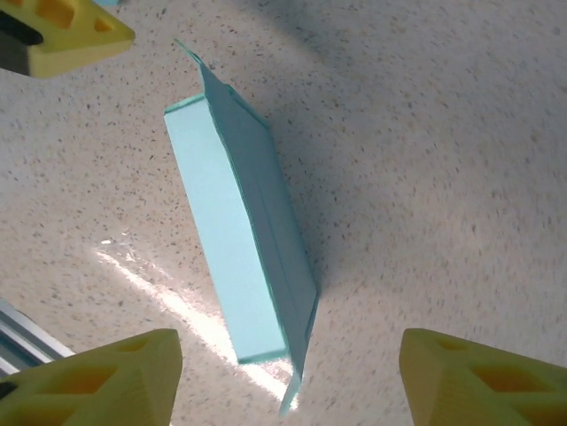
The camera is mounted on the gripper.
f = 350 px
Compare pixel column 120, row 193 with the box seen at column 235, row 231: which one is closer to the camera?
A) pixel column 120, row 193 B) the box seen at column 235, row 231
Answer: B) the box seen at column 235, row 231
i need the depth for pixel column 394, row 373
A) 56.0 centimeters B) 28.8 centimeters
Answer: B) 28.8 centimeters
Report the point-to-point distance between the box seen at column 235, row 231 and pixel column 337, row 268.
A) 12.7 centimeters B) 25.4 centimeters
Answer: A) 12.7 centimeters
